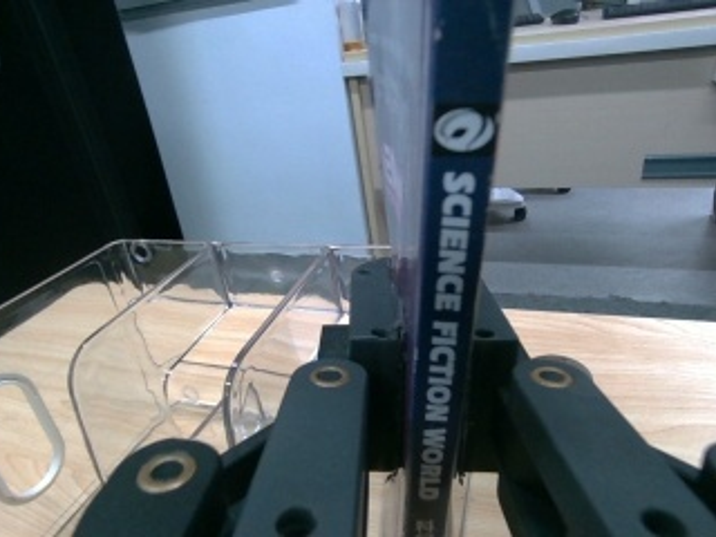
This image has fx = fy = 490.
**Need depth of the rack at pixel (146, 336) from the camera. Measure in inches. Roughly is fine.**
12 inches

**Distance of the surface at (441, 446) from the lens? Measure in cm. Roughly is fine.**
7 centimetres

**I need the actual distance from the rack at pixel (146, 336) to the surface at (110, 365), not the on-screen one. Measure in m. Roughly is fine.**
0.03 metres

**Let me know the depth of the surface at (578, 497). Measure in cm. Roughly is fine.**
5 centimetres

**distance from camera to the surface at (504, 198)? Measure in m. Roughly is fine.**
1.95 metres

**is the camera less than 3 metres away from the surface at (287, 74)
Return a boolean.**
True

